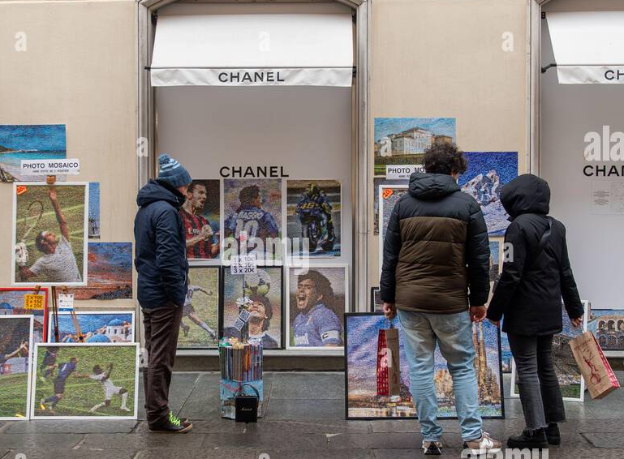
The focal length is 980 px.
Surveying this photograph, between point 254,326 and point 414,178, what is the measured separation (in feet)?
12.9

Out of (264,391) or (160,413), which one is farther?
(264,391)

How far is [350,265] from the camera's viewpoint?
1061 cm

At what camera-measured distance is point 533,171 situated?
1025 centimetres

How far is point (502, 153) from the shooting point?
10.3 m

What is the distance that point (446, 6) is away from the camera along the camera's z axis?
1036 centimetres

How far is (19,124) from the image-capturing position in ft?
33.6

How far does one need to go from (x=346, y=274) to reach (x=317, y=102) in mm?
1889

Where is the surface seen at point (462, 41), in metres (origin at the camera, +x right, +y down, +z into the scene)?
(1.54, -1.92, 10.33)

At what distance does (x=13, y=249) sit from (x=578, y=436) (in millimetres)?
5018

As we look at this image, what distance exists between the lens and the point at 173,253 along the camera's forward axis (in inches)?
288

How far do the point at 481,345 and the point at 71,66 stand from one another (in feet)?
17.2

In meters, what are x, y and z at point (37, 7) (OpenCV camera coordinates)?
(-2.86, -2.31, 10.29)

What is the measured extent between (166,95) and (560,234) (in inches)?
201

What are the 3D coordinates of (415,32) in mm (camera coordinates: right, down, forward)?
(1063, -2027, 10343)

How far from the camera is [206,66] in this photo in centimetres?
1000

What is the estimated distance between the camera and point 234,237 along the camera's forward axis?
35.0ft

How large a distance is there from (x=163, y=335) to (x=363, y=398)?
5.51ft

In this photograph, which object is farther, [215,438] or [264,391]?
[264,391]

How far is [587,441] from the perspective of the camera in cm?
727
